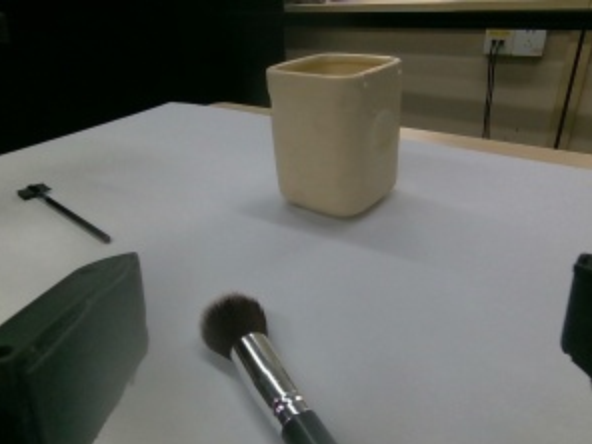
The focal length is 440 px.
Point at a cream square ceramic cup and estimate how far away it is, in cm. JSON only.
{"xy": [337, 91], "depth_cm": 28.3}
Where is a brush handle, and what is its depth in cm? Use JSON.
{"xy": [307, 437], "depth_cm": 16.5}
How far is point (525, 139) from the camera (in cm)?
142.8
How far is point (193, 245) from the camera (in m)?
0.322
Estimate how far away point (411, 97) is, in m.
1.566
